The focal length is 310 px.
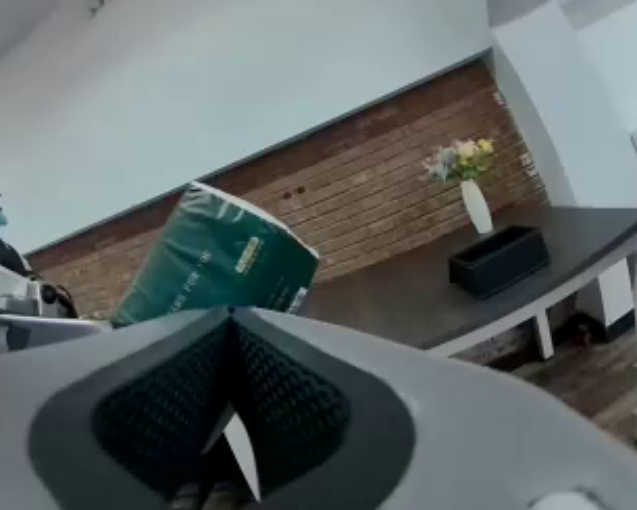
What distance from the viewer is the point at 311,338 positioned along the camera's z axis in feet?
0.332

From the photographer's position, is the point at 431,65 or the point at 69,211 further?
the point at 69,211

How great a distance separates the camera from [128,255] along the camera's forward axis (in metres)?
1.676

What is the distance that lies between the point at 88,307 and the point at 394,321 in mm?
1927

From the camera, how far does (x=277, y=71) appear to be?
1.281 metres

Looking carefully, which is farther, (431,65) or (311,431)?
(431,65)

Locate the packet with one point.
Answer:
[221, 255]

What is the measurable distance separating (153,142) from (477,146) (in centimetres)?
150.3

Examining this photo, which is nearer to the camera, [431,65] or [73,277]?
[431,65]

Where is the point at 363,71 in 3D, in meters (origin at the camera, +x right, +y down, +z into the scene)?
(0.231, -0.777, 1.241)

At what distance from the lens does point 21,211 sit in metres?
1.616

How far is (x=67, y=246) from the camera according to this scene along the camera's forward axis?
174.5 cm

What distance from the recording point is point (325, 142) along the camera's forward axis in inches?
55.82

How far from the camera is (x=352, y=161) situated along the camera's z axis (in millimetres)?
1418

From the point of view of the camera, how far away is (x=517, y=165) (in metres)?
1.333

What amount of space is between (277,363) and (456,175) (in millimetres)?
1237

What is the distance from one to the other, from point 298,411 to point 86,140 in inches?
81.32

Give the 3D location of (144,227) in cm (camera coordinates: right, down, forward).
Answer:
(-98.4, -11.6, 162.9)
